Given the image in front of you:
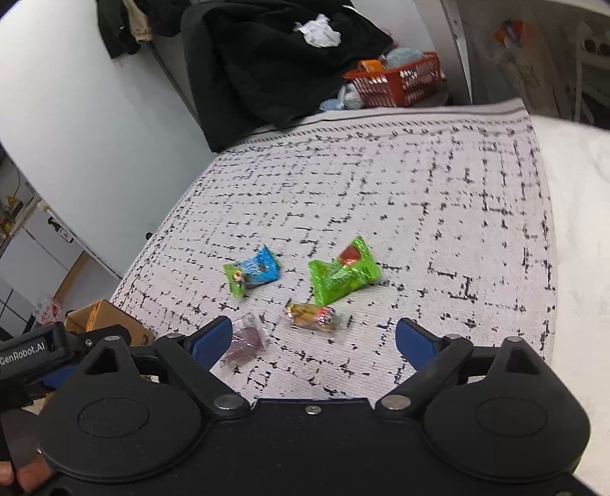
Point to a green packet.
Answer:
(343, 273)

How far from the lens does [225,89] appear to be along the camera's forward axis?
48.4 cm

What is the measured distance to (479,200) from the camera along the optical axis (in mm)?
248

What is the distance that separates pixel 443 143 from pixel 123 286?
578mm

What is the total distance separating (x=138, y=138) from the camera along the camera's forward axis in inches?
46.17

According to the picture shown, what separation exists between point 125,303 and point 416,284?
0.47 metres

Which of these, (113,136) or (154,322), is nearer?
(154,322)

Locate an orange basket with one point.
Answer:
[397, 82]

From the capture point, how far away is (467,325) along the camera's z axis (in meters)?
0.19

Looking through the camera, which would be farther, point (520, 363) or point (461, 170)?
point (461, 170)

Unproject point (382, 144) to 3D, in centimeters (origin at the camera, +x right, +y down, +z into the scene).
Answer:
(9.8, -15.3, 38.0)

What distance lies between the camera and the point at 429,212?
266 millimetres

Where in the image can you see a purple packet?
[246,340]

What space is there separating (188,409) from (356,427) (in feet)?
0.12

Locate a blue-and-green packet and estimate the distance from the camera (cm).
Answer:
(254, 271), 30.3 cm

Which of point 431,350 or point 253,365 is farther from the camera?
point 253,365

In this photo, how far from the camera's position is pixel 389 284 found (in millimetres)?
238

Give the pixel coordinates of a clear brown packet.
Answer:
(313, 317)

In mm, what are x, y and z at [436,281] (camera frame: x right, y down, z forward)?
(102, 25, 219)

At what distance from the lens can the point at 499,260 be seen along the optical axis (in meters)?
0.20

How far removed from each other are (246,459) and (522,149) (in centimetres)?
37.5

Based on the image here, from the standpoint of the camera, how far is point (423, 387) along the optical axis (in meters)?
0.06
